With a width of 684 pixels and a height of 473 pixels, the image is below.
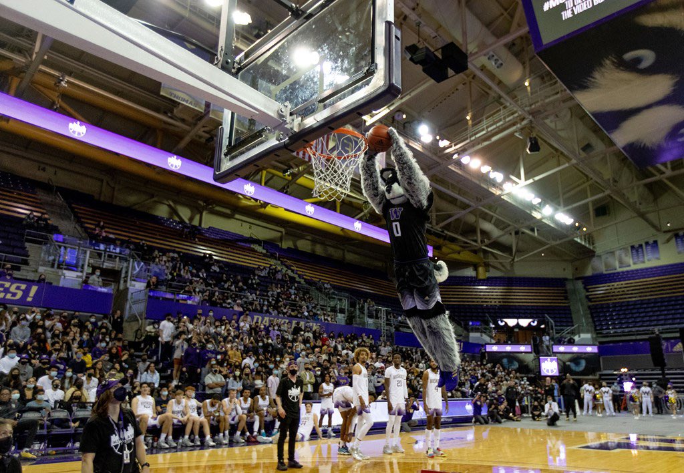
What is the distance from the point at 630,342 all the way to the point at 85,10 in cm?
2881

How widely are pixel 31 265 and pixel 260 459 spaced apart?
9.43m

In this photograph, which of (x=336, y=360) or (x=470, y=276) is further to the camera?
(x=470, y=276)

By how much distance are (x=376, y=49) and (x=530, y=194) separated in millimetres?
21285

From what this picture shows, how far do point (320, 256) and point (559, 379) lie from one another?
1366 centimetres

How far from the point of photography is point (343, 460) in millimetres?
8211

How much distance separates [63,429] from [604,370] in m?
25.8

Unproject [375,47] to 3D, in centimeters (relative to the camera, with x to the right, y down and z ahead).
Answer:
(21, -121, 317)

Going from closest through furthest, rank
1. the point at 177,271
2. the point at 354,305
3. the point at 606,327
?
the point at 177,271 < the point at 354,305 < the point at 606,327

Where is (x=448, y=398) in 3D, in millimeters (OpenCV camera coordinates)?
(3436, 5224, 15898)

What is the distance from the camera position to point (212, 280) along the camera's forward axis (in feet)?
59.1

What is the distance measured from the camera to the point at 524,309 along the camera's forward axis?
1177 inches

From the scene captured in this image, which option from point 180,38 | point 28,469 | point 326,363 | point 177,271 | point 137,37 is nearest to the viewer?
point 137,37

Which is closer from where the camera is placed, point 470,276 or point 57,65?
point 57,65

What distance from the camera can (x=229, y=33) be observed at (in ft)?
13.3

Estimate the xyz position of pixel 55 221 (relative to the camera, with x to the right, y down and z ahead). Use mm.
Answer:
(-9740, -510, 16734)

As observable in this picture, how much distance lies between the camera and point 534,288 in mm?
31078

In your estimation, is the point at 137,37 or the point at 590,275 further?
the point at 590,275

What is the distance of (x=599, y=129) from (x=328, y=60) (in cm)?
2226

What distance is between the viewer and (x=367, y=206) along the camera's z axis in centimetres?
2183

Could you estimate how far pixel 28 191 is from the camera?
56.1 feet

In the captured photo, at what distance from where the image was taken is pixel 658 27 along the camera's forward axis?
5809 millimetres

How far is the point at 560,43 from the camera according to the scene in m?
6.17
